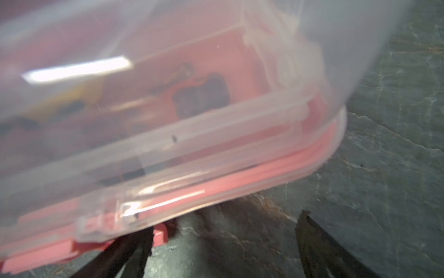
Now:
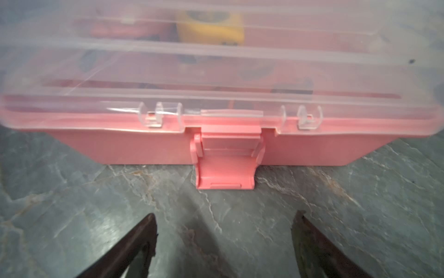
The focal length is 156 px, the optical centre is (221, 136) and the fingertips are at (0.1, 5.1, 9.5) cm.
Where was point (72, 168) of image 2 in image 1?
out of view
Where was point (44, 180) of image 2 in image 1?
out of view
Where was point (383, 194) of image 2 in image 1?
[327, 197]
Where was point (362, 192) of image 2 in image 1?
[302, 202]
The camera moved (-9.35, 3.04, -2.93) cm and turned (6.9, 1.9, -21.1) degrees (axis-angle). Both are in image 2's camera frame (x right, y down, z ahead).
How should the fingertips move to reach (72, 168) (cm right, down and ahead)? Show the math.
Same point in image 1: out of view, so can't triangulate
Depth by eye ~ 14.6 cm
Right of the camera ~ -14.1 cm
Down from the camera ~ 2.8 cm
From the fingertips = (right, down, depth) - fingertips = (-14.1, 2.8, 14.6) - (0.1, 5.1, 9.5) = (-14.2, -2.3, 5.1) cm
If I closed now, would that point be between the fingertips? no
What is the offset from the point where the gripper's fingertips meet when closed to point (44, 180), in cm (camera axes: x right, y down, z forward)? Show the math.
Same point in image 1: out of view, so can't triangulate
Depth by eye ~ 14.0 cm
Right of the camera ~ -16.0 cm
Down from the camera ~ 3.8 cm
From the fingertips = (right, down, depth) - fingertips = (-16.0, 3.8, 14.0) - (0.1, 5.1, 9.5) = (-16.1, -1.3, 4.5) cm
If I closed now, would that point be between the fingertips? no
